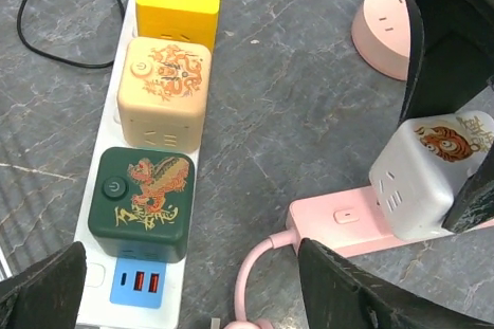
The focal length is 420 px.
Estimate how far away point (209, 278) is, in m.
0.310
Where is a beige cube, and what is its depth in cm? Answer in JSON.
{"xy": [163, 91], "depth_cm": 26.1}
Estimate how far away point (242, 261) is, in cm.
30.3
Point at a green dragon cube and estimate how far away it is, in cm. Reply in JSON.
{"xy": [142, 202], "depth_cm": 23.5}
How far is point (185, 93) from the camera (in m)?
0.262
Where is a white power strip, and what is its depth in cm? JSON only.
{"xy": [121, 322], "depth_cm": 26.9}
